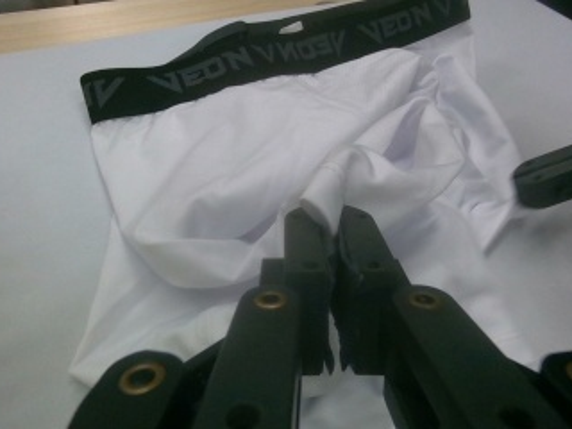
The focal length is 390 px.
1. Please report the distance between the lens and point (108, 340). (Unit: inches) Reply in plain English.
The distance between the lens and point (108, 340) is 6.4 inches.
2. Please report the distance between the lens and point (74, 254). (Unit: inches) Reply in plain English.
The distance between the lens and point (74, 254) is 7.3 inches.
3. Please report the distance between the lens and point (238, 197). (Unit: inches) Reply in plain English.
The distance between the lens and point (238, 197) is 7.4 inches.
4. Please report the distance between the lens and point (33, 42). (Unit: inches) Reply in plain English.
The distance between the lens and point (33, 42) is 12.5 inches.
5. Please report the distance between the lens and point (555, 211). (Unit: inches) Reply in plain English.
The distance between the lens and point (555, 211) is 10.0 inches.
